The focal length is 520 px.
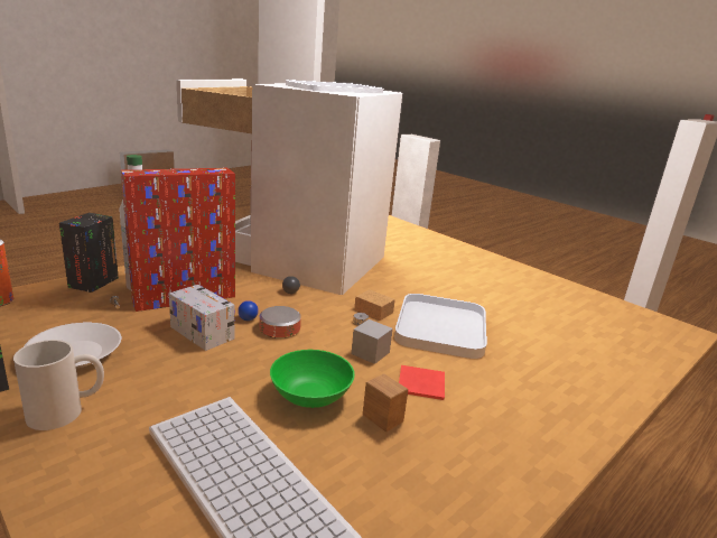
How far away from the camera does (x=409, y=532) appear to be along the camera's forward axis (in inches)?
25.24

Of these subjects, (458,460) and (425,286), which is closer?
(458,460)

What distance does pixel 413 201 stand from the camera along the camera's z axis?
253.6cm

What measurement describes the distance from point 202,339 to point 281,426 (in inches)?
10.69

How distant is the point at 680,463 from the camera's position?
68.76 inches

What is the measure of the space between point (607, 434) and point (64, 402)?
33.38 inches

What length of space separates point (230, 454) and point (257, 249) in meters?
0.671

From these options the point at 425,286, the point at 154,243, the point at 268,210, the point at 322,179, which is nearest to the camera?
the point at 154,243

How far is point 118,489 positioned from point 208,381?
0.249 metres

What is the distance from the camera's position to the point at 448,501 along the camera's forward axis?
69.3 centimetres

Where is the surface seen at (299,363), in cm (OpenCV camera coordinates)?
(-10.4, 16.8, 91.9)

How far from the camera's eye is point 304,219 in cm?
122.7

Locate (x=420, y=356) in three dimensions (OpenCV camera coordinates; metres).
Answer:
(0.123, 0.175, 1.026)

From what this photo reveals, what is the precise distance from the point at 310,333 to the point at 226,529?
50.1 cm

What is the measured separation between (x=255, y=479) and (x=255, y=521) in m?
0.067

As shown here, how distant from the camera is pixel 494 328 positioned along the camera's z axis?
1165mm

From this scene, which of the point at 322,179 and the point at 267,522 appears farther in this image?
the point at 322,179

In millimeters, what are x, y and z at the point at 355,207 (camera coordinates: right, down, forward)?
(-7, -143, 1212)

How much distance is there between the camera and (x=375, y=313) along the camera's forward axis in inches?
45.39

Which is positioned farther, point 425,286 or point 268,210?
point 425,286

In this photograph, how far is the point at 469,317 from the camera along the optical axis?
1.199 m

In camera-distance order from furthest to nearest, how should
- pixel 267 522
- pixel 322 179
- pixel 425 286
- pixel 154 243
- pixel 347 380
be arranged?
pixel 425 286, pixel 322 179, pixel 154 243, pixel 347 380, pixel 267 522

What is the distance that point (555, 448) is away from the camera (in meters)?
0.809
